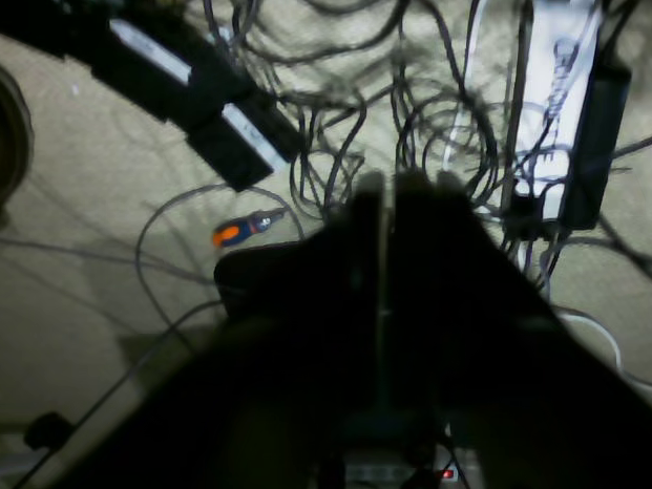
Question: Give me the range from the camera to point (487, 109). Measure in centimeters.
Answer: From the viewpoint of this photo, point (487, 109) is 72.1 centimeters away.

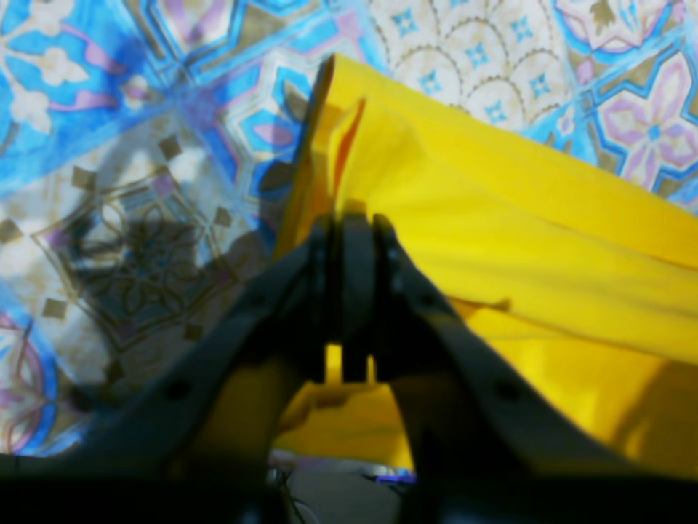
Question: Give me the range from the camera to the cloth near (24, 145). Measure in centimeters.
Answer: From the viewpoint of this photo, the cloth near (24, 145) is 13.9 centimeters away.

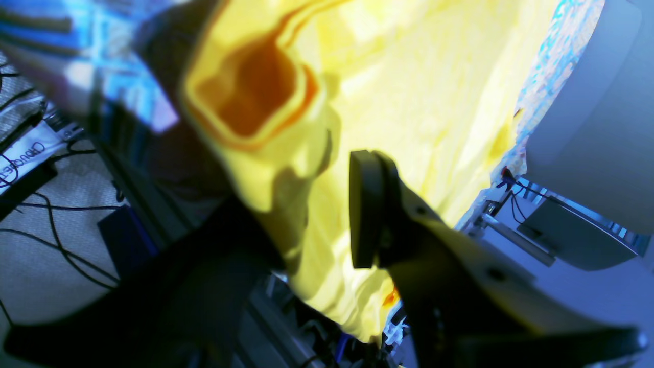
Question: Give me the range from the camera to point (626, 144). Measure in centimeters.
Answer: From the viewpoint of this photo, point (626, 144) is 82.0 centimeters away.

